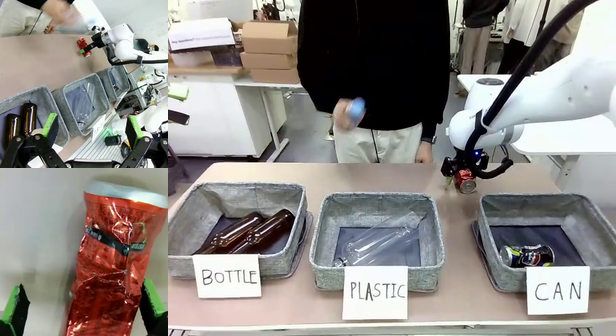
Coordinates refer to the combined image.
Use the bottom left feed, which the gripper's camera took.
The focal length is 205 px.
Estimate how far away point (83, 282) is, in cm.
11.2
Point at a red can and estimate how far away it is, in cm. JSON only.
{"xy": [118, 268], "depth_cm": 10.5}
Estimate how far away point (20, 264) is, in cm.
15.2
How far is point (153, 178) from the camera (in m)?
0.132
